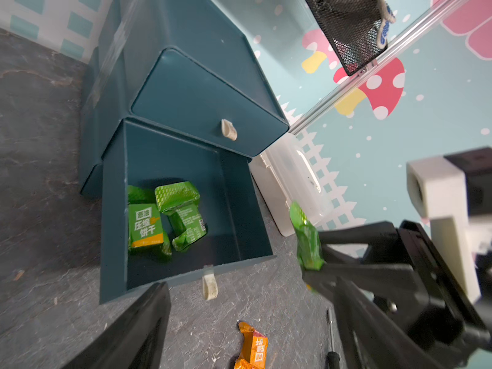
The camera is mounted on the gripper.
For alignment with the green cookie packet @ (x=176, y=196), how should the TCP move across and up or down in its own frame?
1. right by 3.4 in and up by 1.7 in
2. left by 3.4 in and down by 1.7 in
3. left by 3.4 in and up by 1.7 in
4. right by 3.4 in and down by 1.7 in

2

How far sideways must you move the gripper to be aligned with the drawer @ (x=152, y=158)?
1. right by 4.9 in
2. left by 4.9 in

2

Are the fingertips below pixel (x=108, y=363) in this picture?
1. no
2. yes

1

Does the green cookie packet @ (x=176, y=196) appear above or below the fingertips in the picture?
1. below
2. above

2

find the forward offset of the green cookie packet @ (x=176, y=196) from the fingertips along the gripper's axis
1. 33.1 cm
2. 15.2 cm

2

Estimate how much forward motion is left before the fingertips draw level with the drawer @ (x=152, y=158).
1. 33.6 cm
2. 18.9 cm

2

